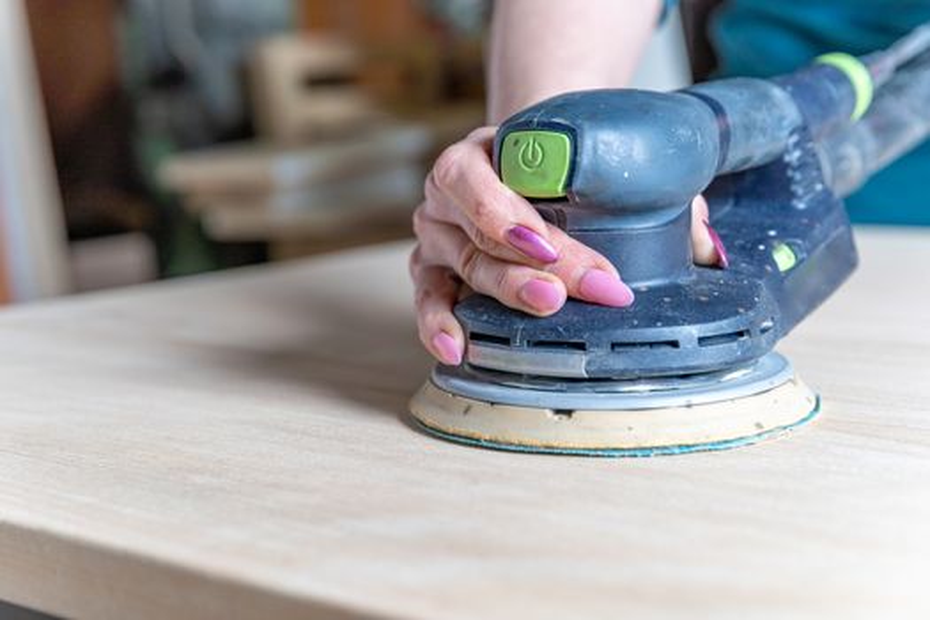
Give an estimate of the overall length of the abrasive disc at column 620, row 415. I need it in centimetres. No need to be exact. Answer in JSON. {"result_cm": 15}
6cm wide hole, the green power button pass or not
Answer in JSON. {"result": true}
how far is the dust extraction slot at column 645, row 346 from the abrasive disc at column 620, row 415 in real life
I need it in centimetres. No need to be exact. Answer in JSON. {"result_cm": 3}
